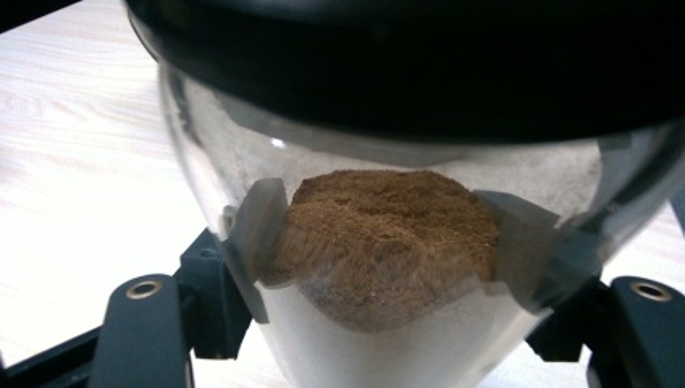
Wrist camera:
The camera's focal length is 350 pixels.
1. Range to the surface at (186,180)? Give it in centimeters.
About 26.3 cm
2. Range to the surface at (647,251)? Give it in centimeters.
About 21.0 cm
3. Range to the surface at (638,243)? Give it in centimeters.
About 21.5 cm
4. Range to the surface at (128,118)? Give it in centimeters.
About 32.5 cm
5. Range to the surface at (131,358)? Give it in centimeters.
About 5.0 cm
6. Range to the surface at (204,314)? Give it in centimeters.
About 7.1 cm
